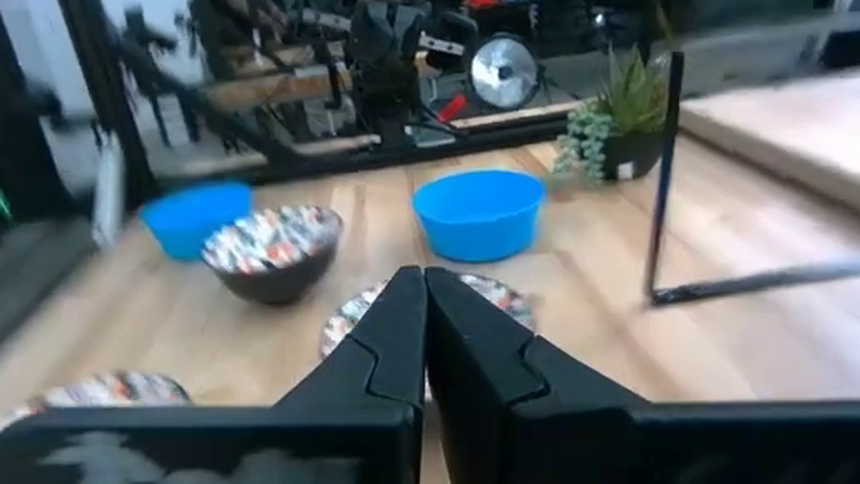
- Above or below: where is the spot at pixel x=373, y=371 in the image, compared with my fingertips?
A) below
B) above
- A) below
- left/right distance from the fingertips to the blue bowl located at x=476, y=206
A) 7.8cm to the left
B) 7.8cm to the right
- B) 7.8cm to the right
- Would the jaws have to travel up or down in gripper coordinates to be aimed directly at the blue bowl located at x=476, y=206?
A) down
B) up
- A) down
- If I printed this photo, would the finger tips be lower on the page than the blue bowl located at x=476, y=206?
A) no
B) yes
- B) yes
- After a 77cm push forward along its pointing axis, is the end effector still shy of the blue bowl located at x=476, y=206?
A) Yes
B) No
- B) No
